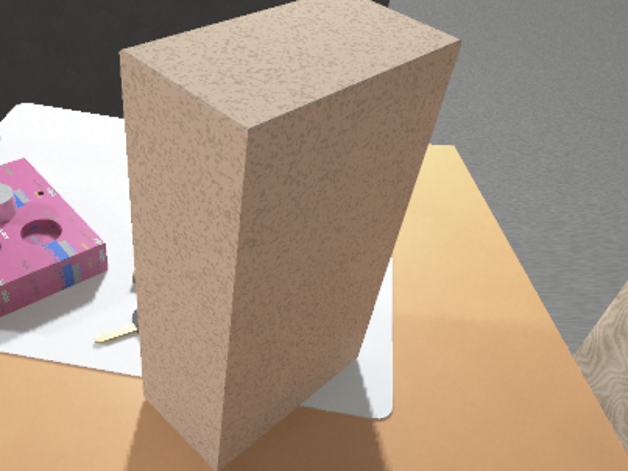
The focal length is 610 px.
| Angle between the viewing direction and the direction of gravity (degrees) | 51° |
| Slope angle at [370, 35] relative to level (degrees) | 0° |
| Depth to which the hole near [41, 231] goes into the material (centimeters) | 0.6 cm |
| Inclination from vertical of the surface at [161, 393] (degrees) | 0° |
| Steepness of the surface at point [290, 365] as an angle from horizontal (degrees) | 90° |
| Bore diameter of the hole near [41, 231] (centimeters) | 2.6 cm |
